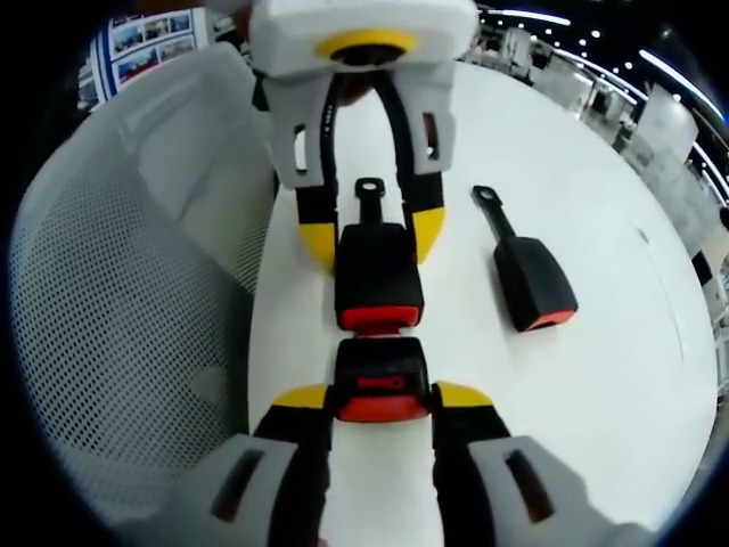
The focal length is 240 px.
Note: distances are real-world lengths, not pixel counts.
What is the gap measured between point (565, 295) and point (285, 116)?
8.02 inches

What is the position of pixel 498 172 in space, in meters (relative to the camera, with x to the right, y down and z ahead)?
(0.158, -0.131, 0.251)

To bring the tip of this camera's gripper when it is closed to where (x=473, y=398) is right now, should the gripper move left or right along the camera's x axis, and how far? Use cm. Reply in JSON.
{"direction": "right", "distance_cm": 3.8}

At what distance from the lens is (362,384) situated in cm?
10.9

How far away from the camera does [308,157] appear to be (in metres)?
0.11

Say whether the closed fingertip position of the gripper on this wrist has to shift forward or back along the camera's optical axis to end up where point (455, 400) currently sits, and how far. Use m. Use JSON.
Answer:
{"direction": "back", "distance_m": 0.041}

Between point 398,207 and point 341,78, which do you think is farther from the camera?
point 398,207

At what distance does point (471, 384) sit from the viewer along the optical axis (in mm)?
132

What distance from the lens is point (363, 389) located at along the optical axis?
10.7 cm

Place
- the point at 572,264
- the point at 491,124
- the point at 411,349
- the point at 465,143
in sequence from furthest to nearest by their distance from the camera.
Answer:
1. the point at 491,124
2. the point at 465,143
3. the point at 572,264
4. the point at 411,349

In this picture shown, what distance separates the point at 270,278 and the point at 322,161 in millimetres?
98

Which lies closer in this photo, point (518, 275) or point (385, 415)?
point (385, 415)

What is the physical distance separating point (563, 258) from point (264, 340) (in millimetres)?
273

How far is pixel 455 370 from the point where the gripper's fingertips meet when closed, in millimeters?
49

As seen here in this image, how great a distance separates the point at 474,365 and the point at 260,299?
154 mm

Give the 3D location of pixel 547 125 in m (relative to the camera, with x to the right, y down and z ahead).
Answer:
(0.476, -0.411, 0.423)

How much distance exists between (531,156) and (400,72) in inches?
13.28

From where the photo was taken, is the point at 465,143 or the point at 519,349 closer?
the point at 519,349

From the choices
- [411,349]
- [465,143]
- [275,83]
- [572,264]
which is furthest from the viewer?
[465,143]

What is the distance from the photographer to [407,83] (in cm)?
8.5

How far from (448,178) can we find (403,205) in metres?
0.13

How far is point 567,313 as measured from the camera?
0.13 m

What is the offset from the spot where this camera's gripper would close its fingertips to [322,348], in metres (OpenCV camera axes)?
(-0.035, -0.017, 0.019)

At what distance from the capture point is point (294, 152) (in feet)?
0.34

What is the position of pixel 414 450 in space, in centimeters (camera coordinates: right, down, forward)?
(2.4, 10.1, 11.2)

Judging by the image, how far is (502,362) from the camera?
0.453 feet

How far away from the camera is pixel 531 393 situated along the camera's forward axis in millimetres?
125
